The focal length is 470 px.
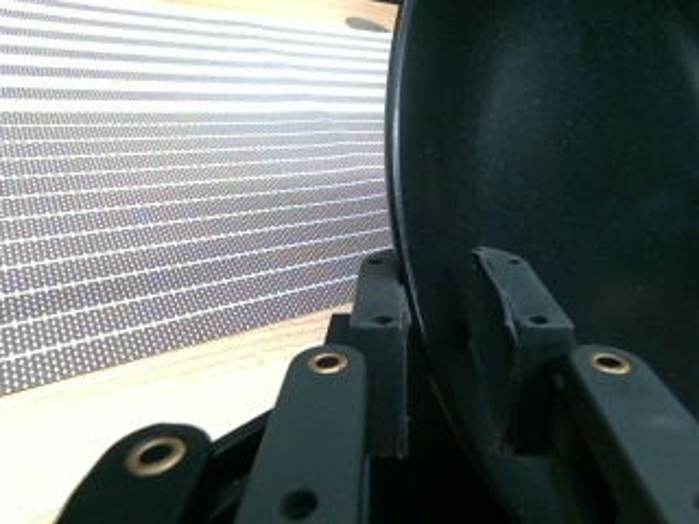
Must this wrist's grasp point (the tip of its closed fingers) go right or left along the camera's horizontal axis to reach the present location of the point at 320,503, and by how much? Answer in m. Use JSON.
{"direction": "left", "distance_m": 0.024}

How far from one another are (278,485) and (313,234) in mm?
182

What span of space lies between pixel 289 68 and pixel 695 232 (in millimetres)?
282

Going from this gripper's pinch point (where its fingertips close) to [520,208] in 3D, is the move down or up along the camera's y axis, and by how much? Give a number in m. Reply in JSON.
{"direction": "up", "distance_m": 0.023}

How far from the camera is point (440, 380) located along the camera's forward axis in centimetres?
9.2

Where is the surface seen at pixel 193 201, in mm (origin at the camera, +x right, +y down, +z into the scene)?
(-70, -27, 221)

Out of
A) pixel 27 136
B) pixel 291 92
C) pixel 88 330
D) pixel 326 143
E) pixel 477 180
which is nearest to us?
pixel 477 180

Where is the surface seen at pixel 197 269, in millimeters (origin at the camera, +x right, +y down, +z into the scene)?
(-60, 3, 194)

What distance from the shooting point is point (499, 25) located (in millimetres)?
135

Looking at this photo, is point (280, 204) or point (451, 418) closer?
point (451, 418)

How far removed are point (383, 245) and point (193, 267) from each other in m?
0.090

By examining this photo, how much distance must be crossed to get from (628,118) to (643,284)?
0.065 m

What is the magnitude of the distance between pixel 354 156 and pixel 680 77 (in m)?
0.170

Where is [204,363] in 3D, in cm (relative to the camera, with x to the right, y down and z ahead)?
(-4.9, 3.5, 16.6)

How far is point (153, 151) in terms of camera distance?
24.0 centimetres

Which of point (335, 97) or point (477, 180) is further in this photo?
point (335, 97)

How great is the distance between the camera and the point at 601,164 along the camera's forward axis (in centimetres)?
16.7

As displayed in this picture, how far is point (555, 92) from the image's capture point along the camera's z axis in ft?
0.524

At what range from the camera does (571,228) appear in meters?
0.156

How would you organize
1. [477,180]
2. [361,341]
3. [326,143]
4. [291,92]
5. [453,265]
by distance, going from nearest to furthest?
[361,341], [453,265], [477,180], [326,143], [291,92]

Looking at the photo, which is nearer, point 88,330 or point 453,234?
point 453,234

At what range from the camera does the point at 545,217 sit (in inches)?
5.87

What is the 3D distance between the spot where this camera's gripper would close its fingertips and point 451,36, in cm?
6.4

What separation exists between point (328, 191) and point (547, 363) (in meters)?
0.197

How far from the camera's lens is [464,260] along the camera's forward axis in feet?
0.358

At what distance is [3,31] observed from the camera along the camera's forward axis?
279 mm

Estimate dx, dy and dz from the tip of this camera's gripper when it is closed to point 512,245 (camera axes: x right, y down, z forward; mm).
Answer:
(25, -12, 21)
